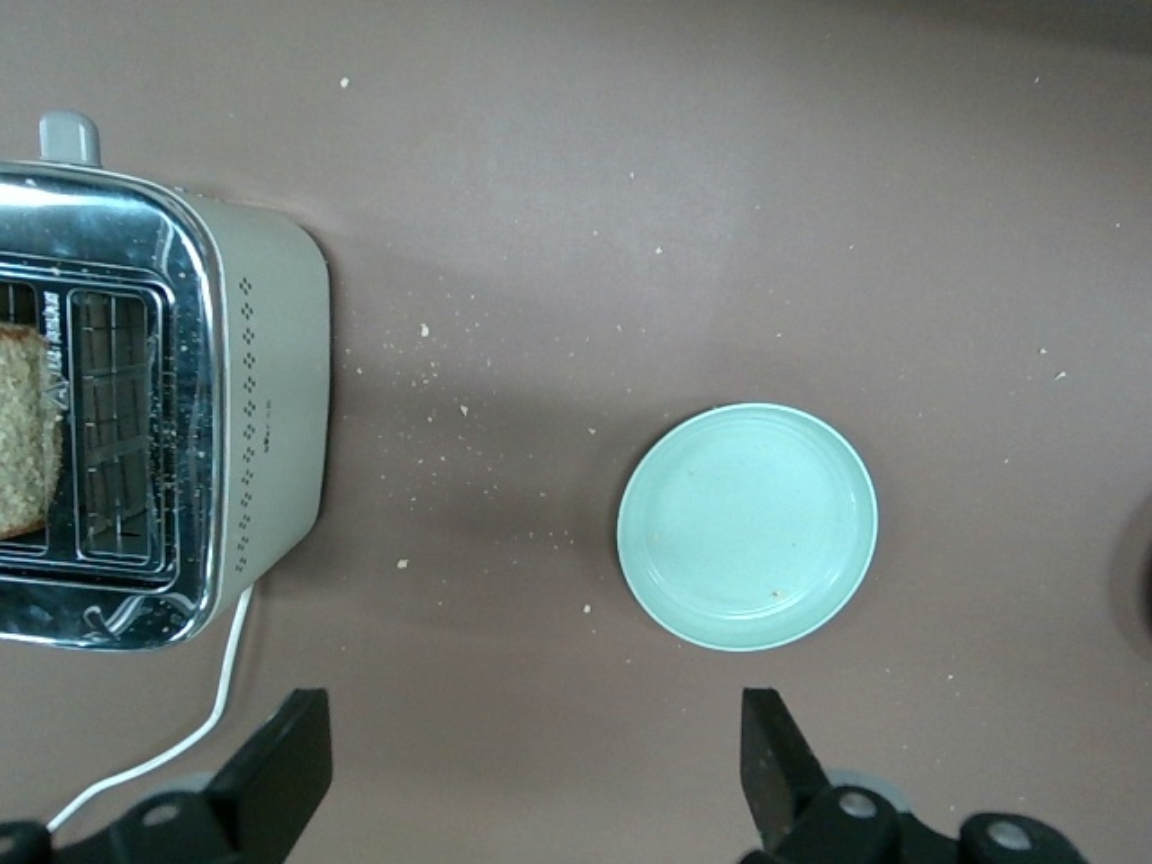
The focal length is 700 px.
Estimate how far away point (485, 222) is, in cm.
50.0
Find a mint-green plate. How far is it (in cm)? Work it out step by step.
Position in the image: (746, 530)
Endpoints: (618, 527), (877, 527)
Size in pixels = 877 − 618 = 259 px
Physical size ≈ 19.9 cm
Depth = focal length × physical size ÷ size in pixels = 700 × 19.9 ÷ 259 = 53.8 cm
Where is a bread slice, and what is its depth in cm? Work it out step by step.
Position in the image: (29, 418)
Endpoints: (30, 328), (30, 531)
Size in pixels = 531 − 328 = 203 px
Physical size ≈ 10.4 cm
Depth = focal length × physical size ÷ size in pixels = 700 × 10.4 ÷ 203 = 35.9 cm
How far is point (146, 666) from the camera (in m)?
0.57
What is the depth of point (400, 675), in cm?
57.4
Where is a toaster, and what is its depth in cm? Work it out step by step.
Position in the image: (170, 305)
Endpoints: (164, 188), (164, 645)
Size in pixels = 645 − 188 = 457 px
Physical size ≈ 23.4 cm
Depth = focal length × physical size ÷ size in pixels = 700 × 23.4 ÷ 457 = 35.8 cm
